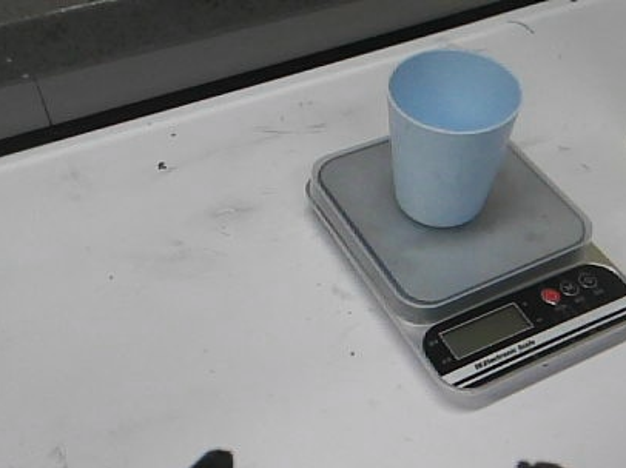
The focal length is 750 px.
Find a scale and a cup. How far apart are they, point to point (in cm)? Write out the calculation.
Scale: at (503, 299), depth ≈ 45.7 cm
Cup: at (455, 100), depth ≈ 45.5 cm
Difference across the image ≈ 12.3 cm
Depth difference = 45.7 − 45.5 = 0.2 cm
Distance = √(difference across the image² + depth difference²) = √(12.3² + 0.2²) = 12.3 cm
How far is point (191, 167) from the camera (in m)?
0.55
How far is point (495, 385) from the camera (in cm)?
42.2
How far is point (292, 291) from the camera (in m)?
0.48
